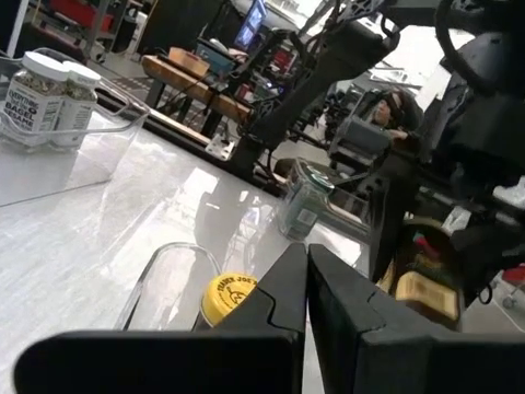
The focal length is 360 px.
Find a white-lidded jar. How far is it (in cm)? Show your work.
Location: (37, 82)
Edges: (21, 144), (46, 55)
Span in pixels = sqrt((46 - 21)^2 + (144 - 55)^2) = 92 px
Physical span: about 10.9 cm
Distance = focal length * physical span / span in pixels = 360 * 10.9 / 92 = 42.7 cm
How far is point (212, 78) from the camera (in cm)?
204.3
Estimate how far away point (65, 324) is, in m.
0.265
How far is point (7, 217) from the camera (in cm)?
32.6
